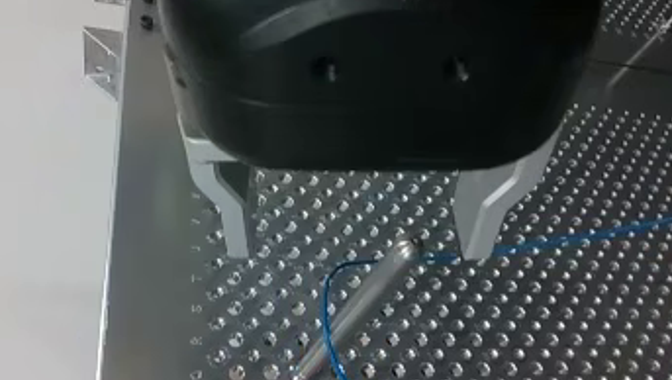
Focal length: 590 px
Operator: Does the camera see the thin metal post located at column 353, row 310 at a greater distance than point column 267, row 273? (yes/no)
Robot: no
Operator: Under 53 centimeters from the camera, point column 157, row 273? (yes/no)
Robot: yes
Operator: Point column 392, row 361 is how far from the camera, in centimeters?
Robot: 36.8 centimeters
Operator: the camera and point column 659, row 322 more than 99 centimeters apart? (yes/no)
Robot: no
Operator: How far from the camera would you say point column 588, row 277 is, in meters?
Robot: 0.462 meters
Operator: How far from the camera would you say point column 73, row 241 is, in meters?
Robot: 0.371 meters
